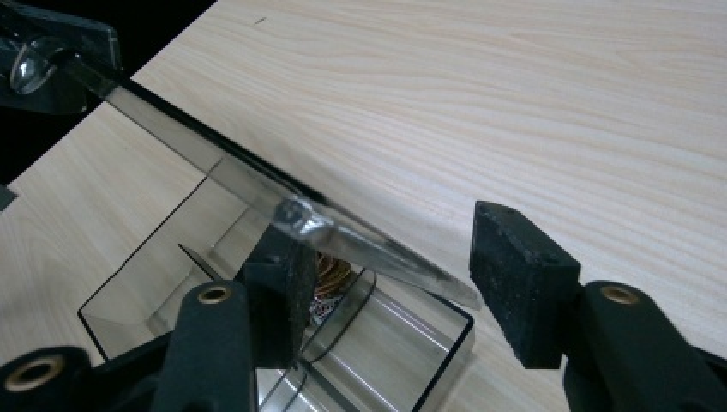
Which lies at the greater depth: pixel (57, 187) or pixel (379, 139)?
Pixel (57, 187).
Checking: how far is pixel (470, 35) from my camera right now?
Approximately 29.9 centimeters.
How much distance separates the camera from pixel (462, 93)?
Approximately 26.9 centimeters.
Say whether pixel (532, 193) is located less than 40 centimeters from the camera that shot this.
Yes.
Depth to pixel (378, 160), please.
Approximately 26.1 centimeters.
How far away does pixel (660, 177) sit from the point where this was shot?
Approximately 19.7 centimeters.
